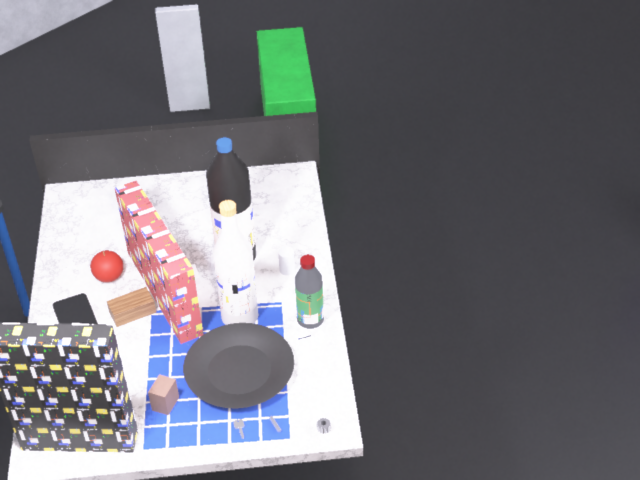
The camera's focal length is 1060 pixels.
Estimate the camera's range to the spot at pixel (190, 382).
2.02 metres
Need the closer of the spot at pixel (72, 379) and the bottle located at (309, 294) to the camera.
the spot at pixel (72, 379)
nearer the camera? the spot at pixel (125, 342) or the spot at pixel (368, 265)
the spot at pixel (125, 342)
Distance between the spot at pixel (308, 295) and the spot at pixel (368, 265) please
1.44 metres
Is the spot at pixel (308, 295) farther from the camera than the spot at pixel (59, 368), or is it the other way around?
the spot at pixel (308, 295)
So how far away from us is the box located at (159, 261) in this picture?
2.02 metres
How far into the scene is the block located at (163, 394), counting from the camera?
1.96 metres
